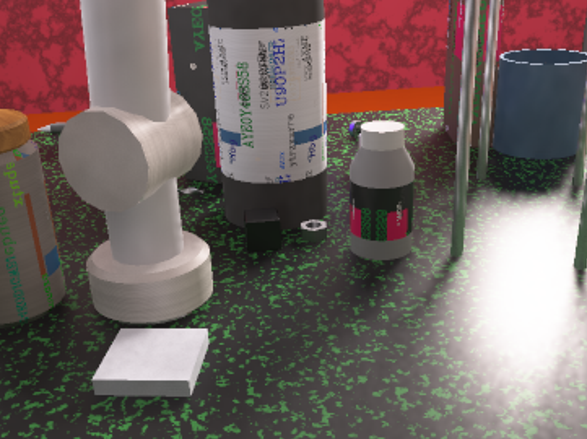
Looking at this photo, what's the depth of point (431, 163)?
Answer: Somewhere near 27.8 in.
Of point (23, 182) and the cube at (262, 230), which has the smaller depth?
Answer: Point (23, 182) is the nearer one.
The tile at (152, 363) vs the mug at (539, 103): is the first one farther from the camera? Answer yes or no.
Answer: no
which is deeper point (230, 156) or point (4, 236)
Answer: Probably point (230, 156).
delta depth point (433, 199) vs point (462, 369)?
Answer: Just about 9.4 in.
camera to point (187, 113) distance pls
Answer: Approximately 17.1 in.
